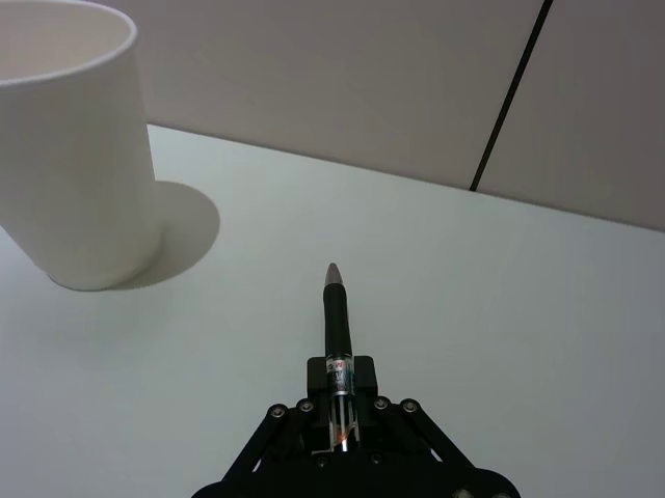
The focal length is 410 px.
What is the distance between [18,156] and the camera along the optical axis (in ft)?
0.462

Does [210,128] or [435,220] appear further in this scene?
[210,128]

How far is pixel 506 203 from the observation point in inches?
11.38

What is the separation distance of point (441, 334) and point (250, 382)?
0.334 feet

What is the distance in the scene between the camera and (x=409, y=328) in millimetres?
221

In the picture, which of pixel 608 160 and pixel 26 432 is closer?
pixel 26 432

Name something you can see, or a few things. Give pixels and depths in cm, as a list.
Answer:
- pen (336,308): 17.9 cm

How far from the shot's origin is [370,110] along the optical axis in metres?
0.275

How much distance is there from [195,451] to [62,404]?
0.067 metres

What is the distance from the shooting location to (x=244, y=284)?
231 mm

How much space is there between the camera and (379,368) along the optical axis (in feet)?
0.672

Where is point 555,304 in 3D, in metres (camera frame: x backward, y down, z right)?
(-0.236, 0.032, 0.131)

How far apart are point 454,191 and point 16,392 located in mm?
278

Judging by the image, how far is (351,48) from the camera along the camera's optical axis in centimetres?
24.9

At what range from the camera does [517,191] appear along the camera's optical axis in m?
0.286

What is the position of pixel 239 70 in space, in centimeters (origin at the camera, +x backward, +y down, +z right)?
(-27.8, -12.3, -6.2)

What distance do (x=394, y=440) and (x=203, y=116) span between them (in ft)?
0.883
